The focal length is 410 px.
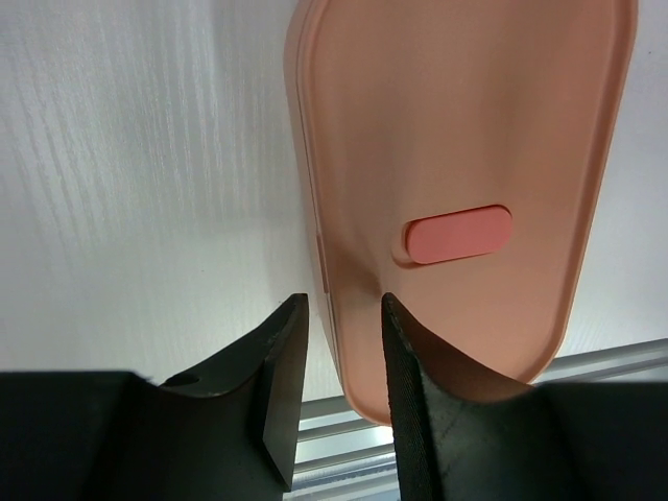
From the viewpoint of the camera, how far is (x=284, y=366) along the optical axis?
0.095 meters

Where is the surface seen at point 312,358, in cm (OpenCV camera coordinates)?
(-1.4, 5.7, 21.8)

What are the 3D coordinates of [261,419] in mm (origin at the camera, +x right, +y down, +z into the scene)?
(-14, 30, 73)

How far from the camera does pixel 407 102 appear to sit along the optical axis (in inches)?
5.08

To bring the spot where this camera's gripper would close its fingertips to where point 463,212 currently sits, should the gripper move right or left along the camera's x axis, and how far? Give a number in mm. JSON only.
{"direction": "right", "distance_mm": 44}

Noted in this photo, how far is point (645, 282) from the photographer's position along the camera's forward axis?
0.259 metres

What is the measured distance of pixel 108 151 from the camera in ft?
0.483

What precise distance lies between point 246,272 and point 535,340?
135 millimetres

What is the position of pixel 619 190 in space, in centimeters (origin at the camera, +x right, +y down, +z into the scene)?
(15.0, -3.3, 21.7)

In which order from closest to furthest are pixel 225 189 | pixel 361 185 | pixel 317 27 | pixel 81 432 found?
pixel 81 432
pixel 317 27
pixel 361 185
pixel 225 189

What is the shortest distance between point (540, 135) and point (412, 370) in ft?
0.354

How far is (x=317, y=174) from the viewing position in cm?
13.2

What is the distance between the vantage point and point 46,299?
6.58 inches

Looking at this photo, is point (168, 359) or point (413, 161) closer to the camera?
point (413, 161)

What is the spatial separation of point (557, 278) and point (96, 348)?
207mm

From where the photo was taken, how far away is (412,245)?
147 mm

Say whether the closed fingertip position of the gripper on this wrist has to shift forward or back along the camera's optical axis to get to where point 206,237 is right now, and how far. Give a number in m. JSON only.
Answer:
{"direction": "forward", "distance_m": 0.022}

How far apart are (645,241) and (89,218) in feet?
0.959

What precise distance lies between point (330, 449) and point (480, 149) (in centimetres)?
20.6

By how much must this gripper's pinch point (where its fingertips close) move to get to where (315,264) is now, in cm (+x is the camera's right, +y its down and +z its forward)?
(-1.2, -1.3, 4.0)

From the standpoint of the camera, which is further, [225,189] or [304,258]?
[304,258]

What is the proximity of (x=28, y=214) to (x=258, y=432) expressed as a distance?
137 millimetres

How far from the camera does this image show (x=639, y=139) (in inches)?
8.02

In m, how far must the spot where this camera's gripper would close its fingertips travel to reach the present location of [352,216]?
0.033

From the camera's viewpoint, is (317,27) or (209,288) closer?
(317,27)

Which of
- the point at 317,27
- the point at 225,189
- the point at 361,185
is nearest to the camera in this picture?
the point at 317,27

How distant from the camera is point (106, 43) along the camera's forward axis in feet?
0.432
